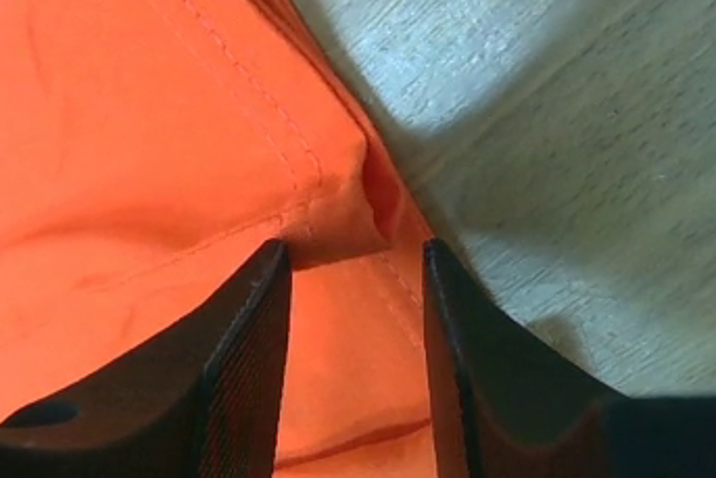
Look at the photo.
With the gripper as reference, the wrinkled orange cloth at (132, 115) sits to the left.
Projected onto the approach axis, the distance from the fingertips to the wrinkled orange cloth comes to 4.0 centimetres.
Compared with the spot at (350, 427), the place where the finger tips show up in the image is higher.
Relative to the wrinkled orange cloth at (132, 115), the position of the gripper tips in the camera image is lower.
